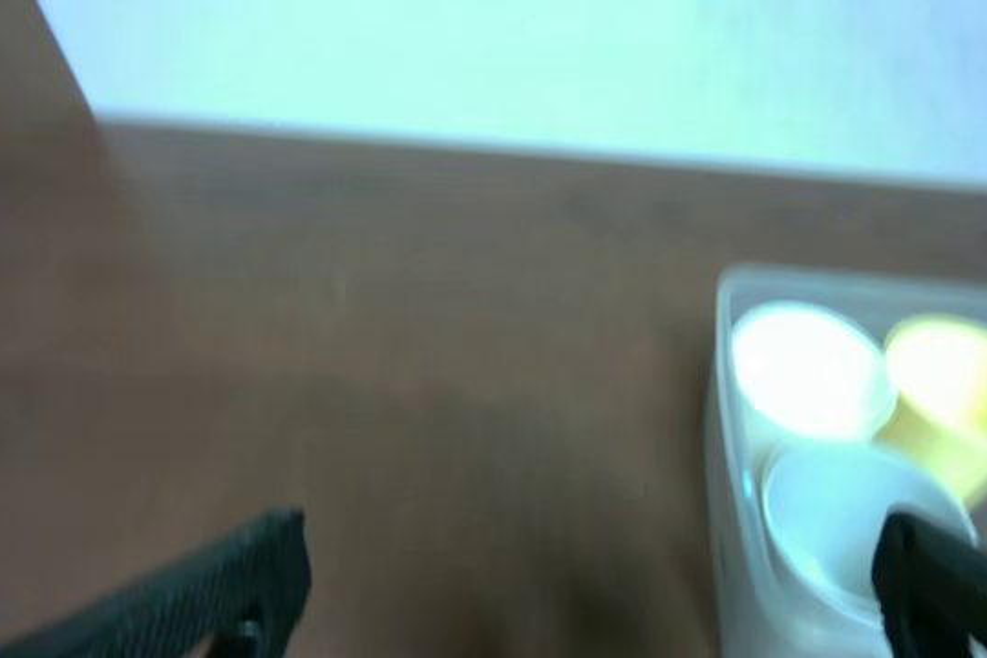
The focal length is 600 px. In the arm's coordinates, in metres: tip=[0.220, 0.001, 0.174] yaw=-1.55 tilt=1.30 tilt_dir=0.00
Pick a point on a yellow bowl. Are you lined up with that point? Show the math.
Yellow bowl: at (978, 413)
Where the gripper would land if lowered vertically: below the image
Gap right in the image ≈ 0.208 m
Gap up in the image ≈ 0.146 m
Image right, in the arm's axes = (cos(yaw), sin(yaw)) = (cos(-1.55), sin(-1.55)) = (0.021, -1.000)
Image up, in the arm's axes = (-sin(yaw), cos(yaw)) = (1.000, 0.021)
Move = gap right * image right + gap up * image up = 0.208 * (0.021, -1.000) + 0.146 * (1.000, 0.021) = (0.150, -0.205) m
Goal = tip + move = (0.220, 0.001) + (0.150, -0.205) = (0.370, -0.204) m
Distance to move = sqrt(0.150^2 + (-0.205)^2) = 0.254 m
Lined up (within 0.02 m)? 0.254 >= 0.02, so no
